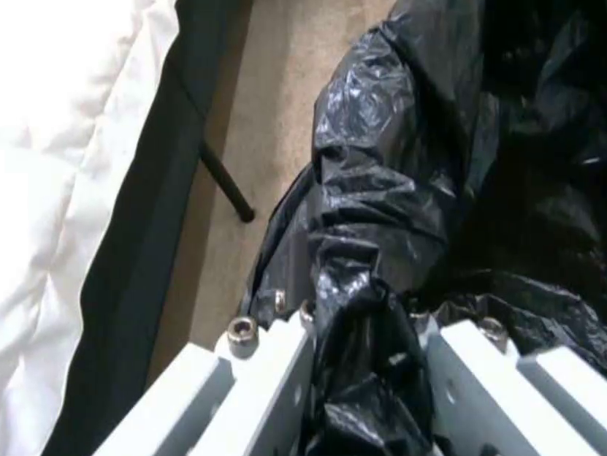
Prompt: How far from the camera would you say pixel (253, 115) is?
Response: 86.5cm.

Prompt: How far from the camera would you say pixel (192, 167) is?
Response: 52.5cm.

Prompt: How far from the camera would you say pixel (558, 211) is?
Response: 18.5cm.

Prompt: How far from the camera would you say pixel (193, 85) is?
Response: 55.7cm.

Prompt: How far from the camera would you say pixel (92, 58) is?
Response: 30.8cm.

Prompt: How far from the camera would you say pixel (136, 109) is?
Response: 35.9cm.

